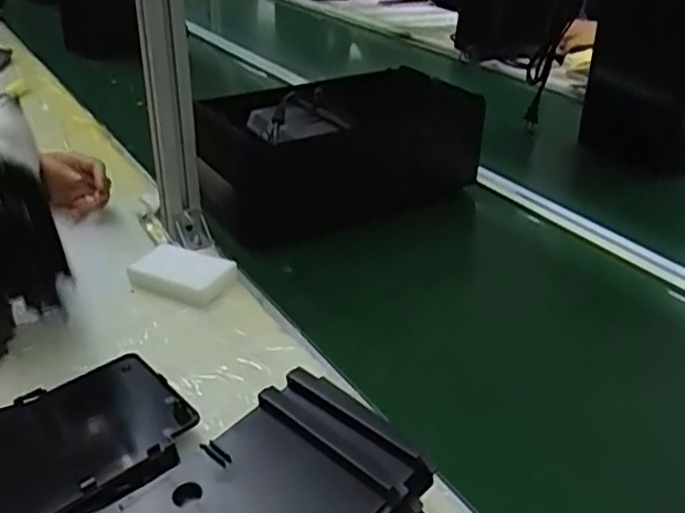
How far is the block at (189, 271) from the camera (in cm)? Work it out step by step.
Edge pixels: (133, 263), (228, 287)
Real span ≈ 10.5 cm
Apparent span = √((228 − 133)² + (287 − 263)²) = 98 px
Focal length ≈ 710 px
Distance = focal length × real span / apparent span = 710 × 10.5 / 98 = 76.1 cm
